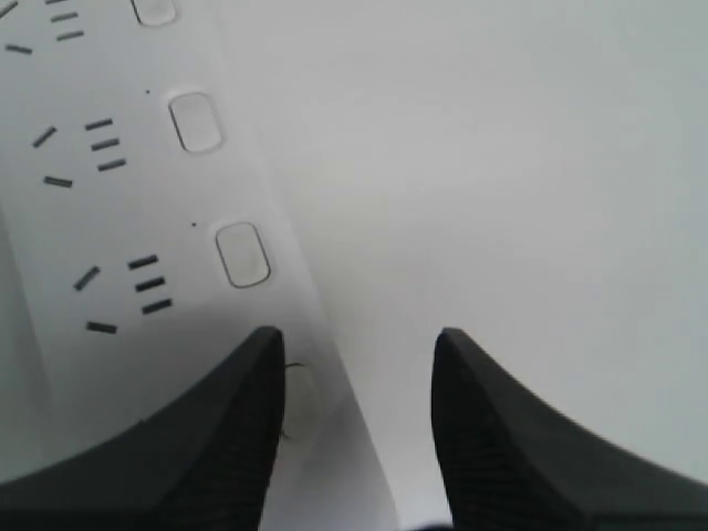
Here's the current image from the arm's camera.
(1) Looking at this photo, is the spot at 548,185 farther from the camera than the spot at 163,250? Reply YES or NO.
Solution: YES
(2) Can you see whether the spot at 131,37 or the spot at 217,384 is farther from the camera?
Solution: the spot at 131,37
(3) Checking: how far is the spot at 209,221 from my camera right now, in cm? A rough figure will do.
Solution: 15cm
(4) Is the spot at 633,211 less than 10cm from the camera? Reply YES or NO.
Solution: NO
